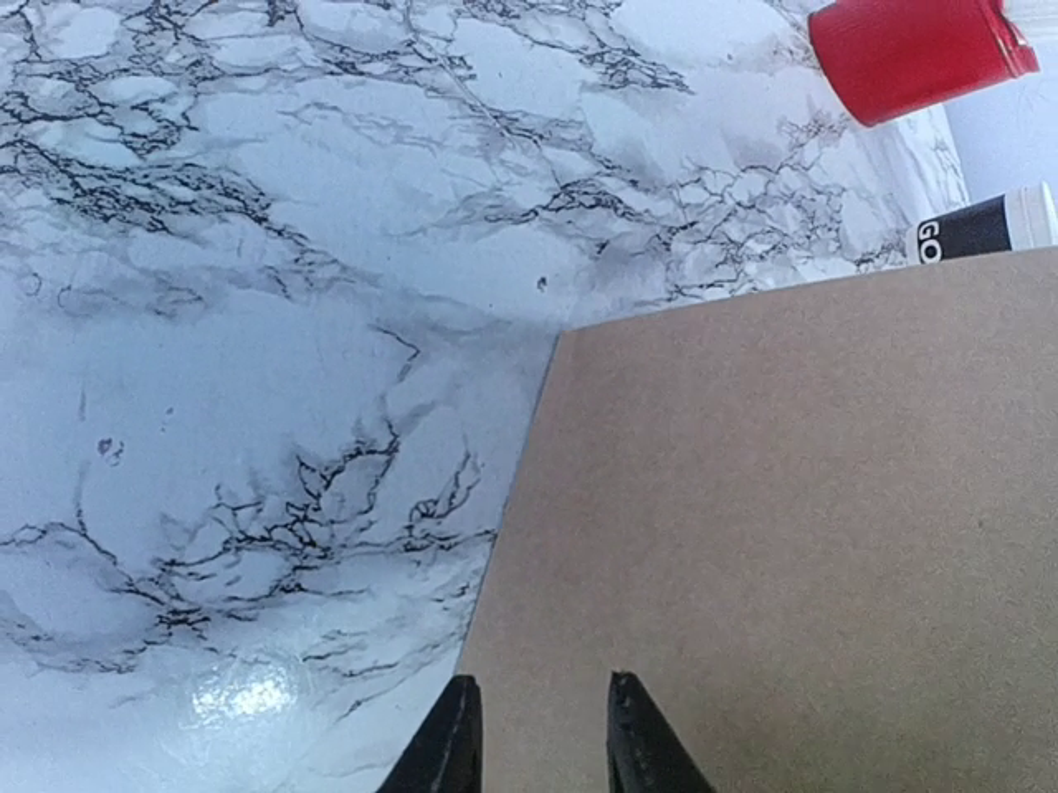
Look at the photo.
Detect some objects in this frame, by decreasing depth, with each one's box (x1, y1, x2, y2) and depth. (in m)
- red container: [808, 0, 1040, 126], 0.286 m
- brown cardboard box: [461, 251, 1058, 793], 0.093 m

